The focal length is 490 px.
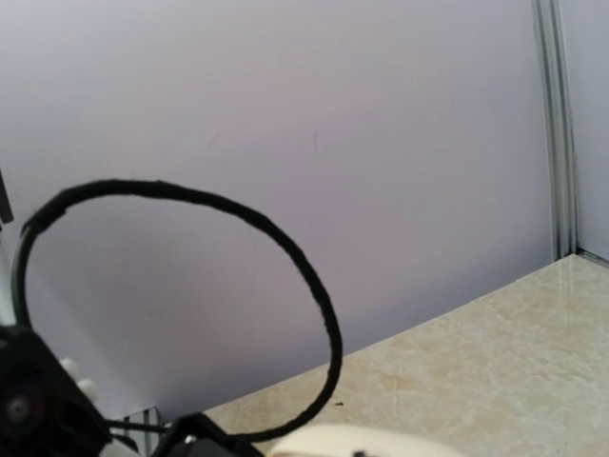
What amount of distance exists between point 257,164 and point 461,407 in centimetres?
38.4

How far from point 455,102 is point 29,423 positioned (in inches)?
26.83

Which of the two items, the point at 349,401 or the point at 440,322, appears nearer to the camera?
the point at 349,401

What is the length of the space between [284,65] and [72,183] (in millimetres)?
297

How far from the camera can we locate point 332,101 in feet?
2.039

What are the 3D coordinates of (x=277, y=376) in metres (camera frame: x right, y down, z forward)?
(-0.033, 0.220, 0.707)

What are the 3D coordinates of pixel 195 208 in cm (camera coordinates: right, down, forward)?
(-13.1, -2.6, 60.4)

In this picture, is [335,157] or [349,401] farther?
[335,157]

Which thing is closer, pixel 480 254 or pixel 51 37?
pixel 51 37

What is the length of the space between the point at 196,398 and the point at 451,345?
14.54 inches

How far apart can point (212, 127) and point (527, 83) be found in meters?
0.496

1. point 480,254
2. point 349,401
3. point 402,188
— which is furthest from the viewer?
point 480,254

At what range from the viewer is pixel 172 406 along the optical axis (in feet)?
2.193

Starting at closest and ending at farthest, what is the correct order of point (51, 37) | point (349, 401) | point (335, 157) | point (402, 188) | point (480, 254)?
1. point (51, 37)
2. point (349, 401)
3. point (335, 157)
4. point (402, 188)
5. point (480, 254)

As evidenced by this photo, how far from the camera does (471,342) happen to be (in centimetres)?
62.6

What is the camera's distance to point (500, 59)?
2.243ft

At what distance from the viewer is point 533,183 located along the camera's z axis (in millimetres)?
764

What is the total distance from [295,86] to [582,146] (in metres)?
0.482

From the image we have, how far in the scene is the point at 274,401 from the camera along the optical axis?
616 millimetres

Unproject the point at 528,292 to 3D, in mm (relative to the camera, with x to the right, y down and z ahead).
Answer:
(349, 97, 695)

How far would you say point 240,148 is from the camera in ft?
1.971

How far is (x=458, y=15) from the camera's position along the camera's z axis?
25.33 inches

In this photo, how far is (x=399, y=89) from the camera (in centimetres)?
64.5
